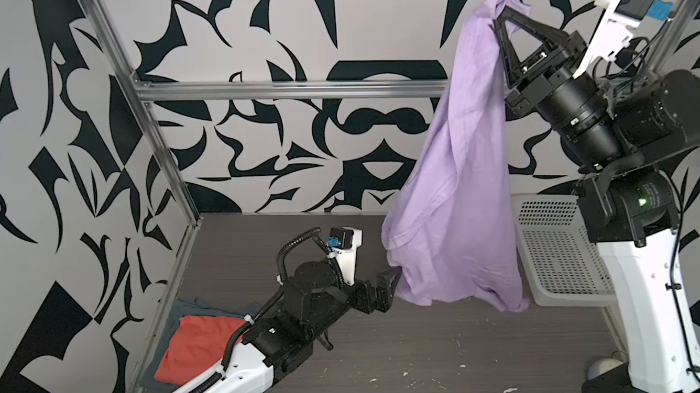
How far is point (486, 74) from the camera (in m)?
0.441
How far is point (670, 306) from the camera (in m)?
0.416
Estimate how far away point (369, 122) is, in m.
1.054
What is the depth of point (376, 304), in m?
0.667
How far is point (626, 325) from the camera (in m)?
0.454
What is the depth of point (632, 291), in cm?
43.2
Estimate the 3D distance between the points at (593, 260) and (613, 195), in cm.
79.5
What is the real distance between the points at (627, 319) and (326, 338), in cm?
43.4
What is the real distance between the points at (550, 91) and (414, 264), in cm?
33.8
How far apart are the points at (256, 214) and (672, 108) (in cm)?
112.6
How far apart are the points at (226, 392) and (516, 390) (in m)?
0.658
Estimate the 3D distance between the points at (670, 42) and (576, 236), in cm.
51.3
